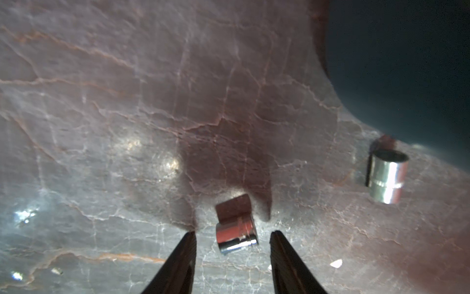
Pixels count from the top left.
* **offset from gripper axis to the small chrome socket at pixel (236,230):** right: 0.002 m / up: 0.008 m
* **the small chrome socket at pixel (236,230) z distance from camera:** 0.091 m
